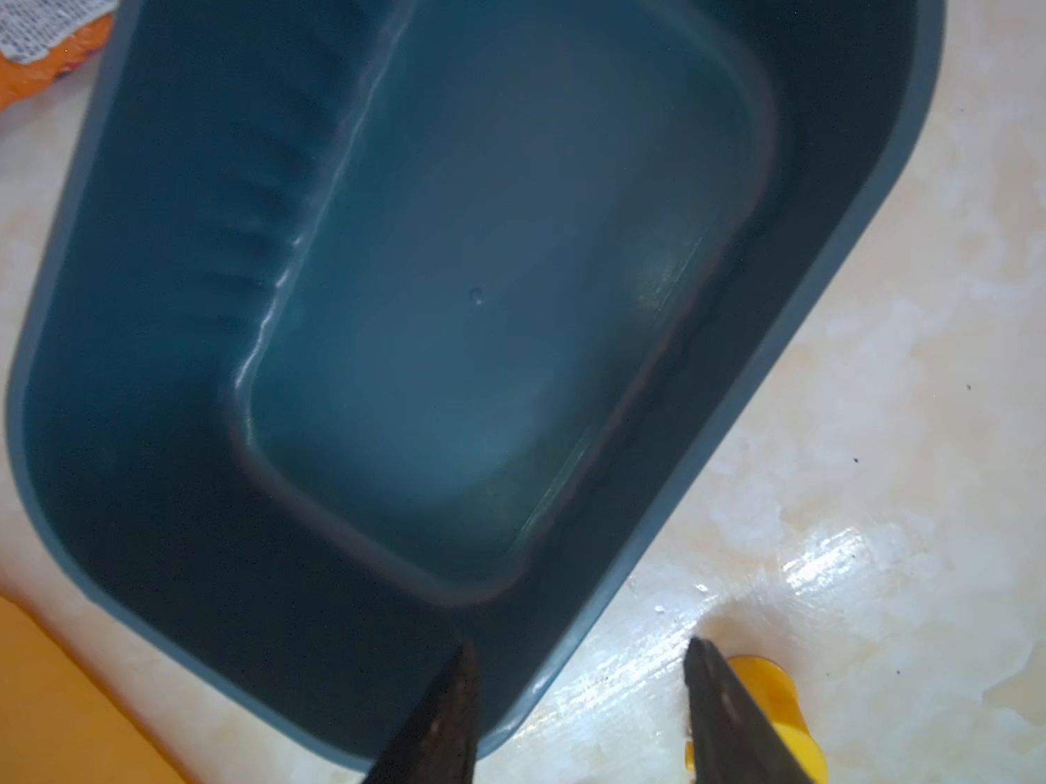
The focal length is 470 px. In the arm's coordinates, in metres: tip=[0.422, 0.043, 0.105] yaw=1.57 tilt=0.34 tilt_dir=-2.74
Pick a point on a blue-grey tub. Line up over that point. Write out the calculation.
Blue-grey tub: at (143, 466)
Where the gripper would land: (589, 603)
Gap right in the picture ≈ -0.154 m
Gap up in the picture ≈ 0.020 m
Picture right, in the arm's axes = (cos(yaw), sin(yaw)) = (cos(1.57), sin(1.57)) = (0.001, 1.000)
Picture up, in the arm's axes = (-sin(yaw), cos(yaw)) = (-1.000, 0.001)
Move = gap right * picture right + gap up * picture up = -0.154 * (0.001, 1.000) + 0.020 * (-1.000, 0.001) = (-0.020, -0.154) m
Target = tip + move = (0.422, 0.043) + (-0.020, -0.154) = (0.402, -0.111) m
Length of the move = sqrt((-0.020)^2 + (-0.154)^2) = 0.155 m
Lined up before the move (within 0.02 m)? 0.155 >= 0.02, so no
